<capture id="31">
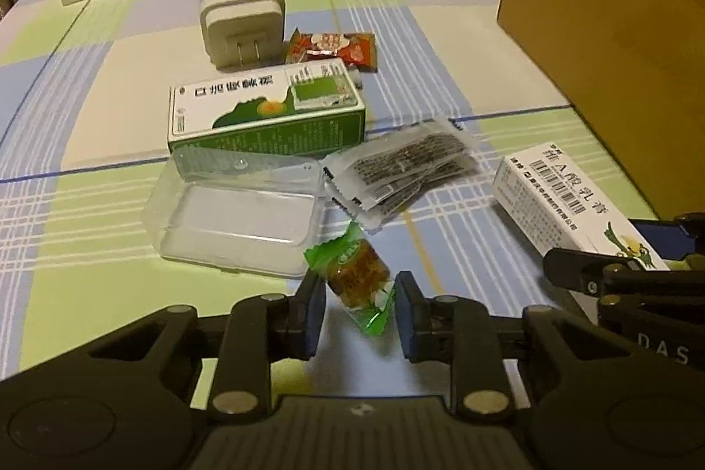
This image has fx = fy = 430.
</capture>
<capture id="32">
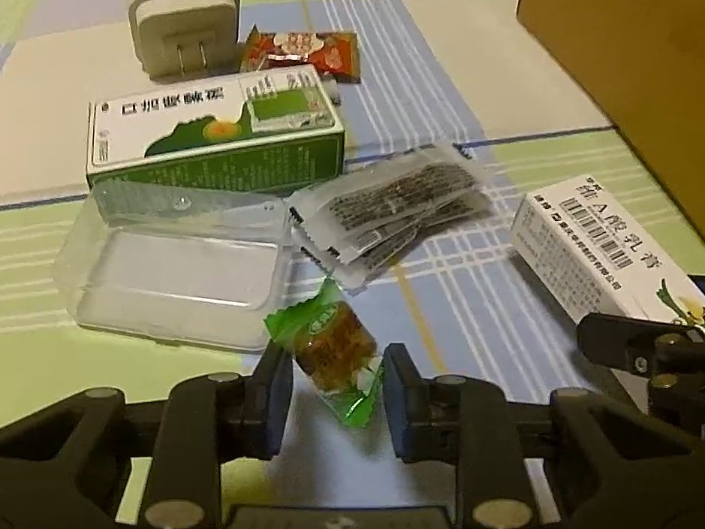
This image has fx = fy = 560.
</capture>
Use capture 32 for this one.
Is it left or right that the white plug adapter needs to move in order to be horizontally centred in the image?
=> right
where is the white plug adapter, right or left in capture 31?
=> left
